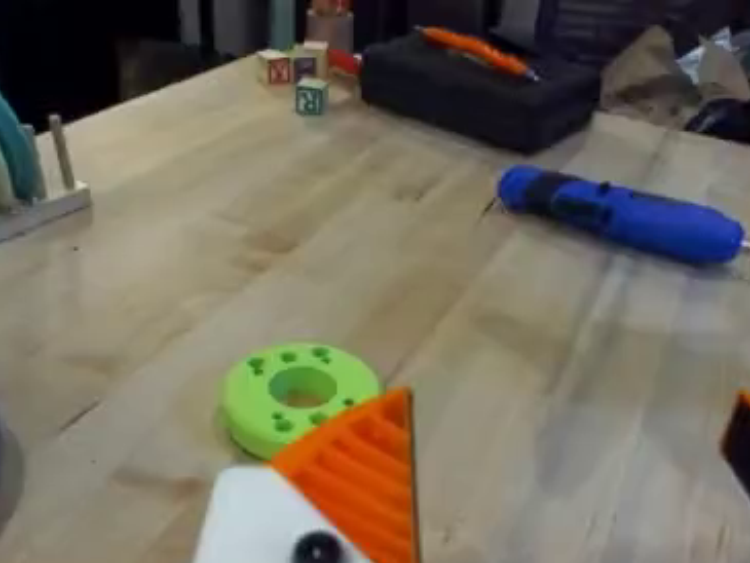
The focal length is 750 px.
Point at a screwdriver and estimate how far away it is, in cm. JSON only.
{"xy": [625, 214], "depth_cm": 61.7}
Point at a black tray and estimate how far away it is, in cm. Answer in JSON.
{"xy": [475, 83], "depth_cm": 76.7}
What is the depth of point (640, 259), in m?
0.621
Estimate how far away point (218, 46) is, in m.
2.958
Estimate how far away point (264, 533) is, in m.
0.135
